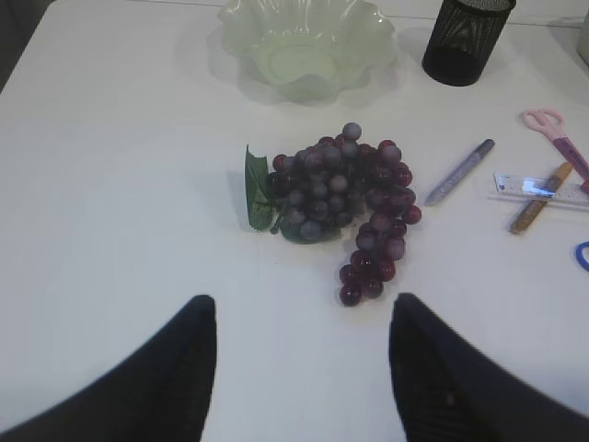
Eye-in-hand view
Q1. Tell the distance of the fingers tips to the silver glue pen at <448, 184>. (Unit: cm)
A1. 38.8 centimetres

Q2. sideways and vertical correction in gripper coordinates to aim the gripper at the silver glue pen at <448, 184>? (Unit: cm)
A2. right: 15.5 centimetres, down: 7.6 centimetres

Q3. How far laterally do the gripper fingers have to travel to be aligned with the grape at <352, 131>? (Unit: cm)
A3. right: 5.1 centimetres

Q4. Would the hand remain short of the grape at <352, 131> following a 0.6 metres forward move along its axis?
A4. no

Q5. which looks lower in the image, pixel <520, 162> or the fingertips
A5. the fingertips

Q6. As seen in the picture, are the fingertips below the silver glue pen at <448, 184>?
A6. yes

